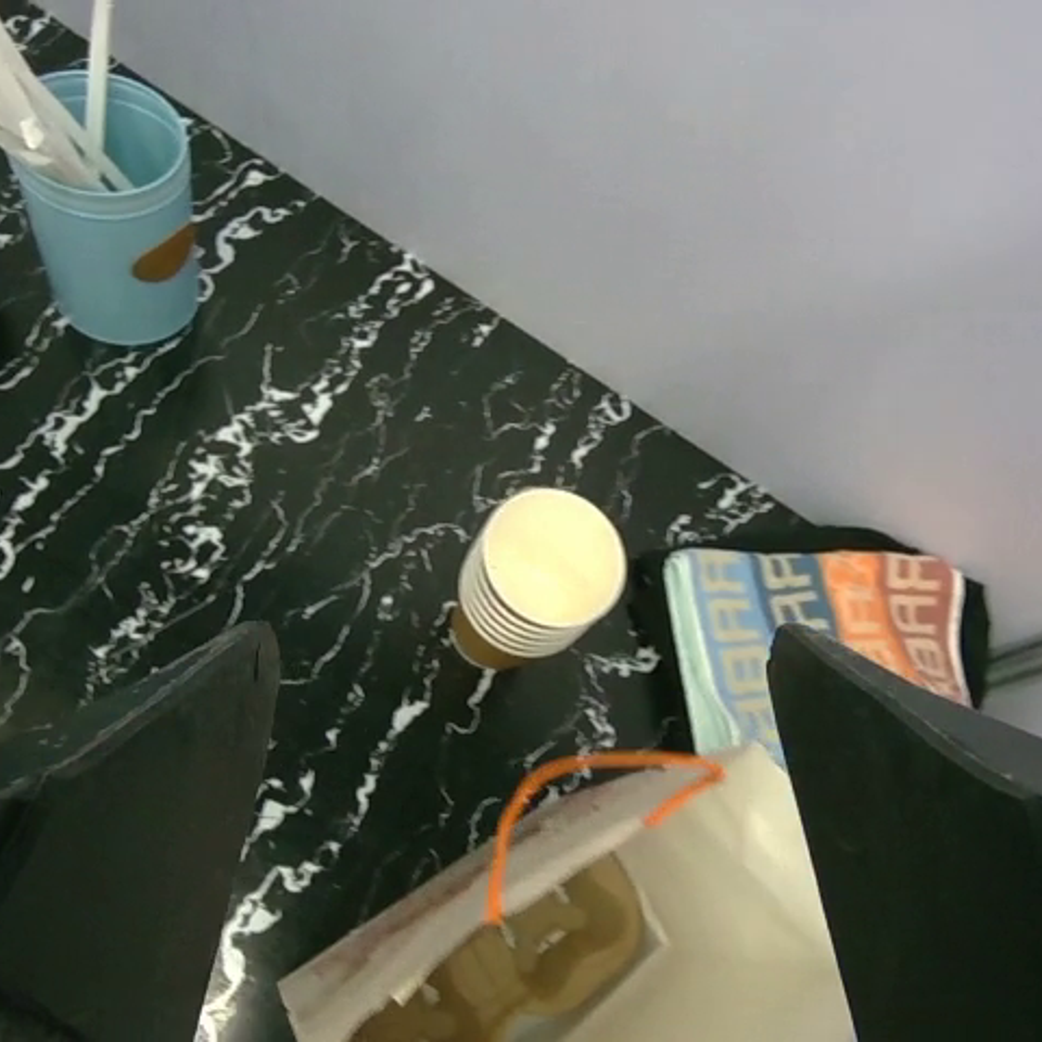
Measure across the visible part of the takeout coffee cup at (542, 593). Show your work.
Actual size ≈ 8.2 cm
Opposite edges: (481, 532), (581, 632)
Size in pixels = √((581 − 481)² + (632 − 532)²) = 141 px
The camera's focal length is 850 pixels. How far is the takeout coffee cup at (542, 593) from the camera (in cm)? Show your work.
Depth = focal length × actual size / size in pixels = 850 × 8.2 / 141 = 49.4 cm
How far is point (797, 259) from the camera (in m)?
0.574
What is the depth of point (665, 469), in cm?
74.8
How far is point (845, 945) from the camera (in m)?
0.115
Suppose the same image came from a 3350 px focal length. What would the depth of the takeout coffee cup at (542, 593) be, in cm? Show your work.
Depth = focal length × actual size / size in pixels = 3350 × 8.2 / 141 = 194.8 cm
